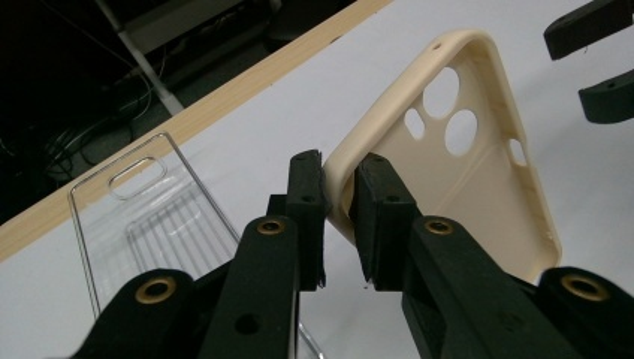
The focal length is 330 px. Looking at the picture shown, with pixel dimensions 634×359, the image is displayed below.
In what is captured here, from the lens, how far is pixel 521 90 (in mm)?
339

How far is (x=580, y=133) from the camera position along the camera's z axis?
0.960 ft

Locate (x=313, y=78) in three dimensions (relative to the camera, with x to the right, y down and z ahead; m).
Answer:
(-0.005, -0.133, 0.428)

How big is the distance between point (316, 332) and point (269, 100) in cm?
28.6

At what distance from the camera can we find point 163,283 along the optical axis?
0.062 metres

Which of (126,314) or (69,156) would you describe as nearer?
(126,314)

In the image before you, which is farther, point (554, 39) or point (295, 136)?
point (295, 136)

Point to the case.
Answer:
[479,172]

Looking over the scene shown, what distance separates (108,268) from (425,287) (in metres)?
0.333

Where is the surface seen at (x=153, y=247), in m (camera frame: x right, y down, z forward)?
(-0.159, 0.066, 0.315)

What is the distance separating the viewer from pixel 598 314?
54 mm

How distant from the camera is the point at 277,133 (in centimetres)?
37.8

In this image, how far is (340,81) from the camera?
41.1cm

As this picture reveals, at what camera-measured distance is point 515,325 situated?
0.162ft

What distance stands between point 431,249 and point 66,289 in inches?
14.45

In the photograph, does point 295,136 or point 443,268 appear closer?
point 443,268

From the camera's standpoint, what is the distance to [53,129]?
1589mm

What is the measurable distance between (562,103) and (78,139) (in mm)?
1870
